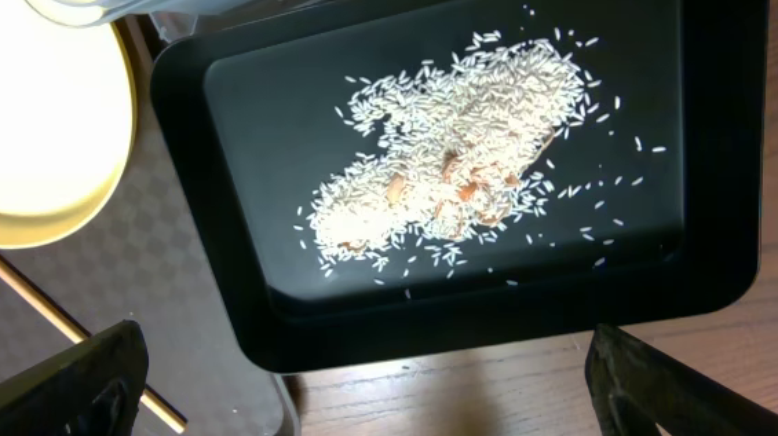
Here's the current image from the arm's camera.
Would lining up on the yellow plate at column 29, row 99 mean heading right? Write 1 for yes and 0 for no.
=> 0
Along the line the hand is pointing, how far ahead of the fingertips does the black tray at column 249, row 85 lie? Use centimeters. Number only.
=> 17.6
Give me the side offset to the black tray, measured from the fingertips. Use centimeters. Number only. Positive means right.
=> -6.2
How far does the hand have to reach forward to get level with the yellow plate? Use centimeters. Number only.
=> 18.4
